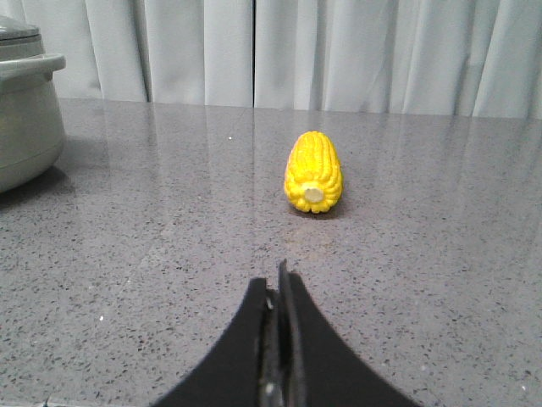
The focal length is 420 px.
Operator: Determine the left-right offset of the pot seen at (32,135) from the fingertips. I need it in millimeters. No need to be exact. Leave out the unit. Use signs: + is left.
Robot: 218
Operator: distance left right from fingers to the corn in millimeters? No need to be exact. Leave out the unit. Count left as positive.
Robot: -34
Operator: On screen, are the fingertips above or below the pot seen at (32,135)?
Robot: below
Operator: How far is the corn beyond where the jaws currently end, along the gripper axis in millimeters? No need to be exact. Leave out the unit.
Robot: 237
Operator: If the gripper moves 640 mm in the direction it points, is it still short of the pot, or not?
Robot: no
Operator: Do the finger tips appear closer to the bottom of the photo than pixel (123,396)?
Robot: no
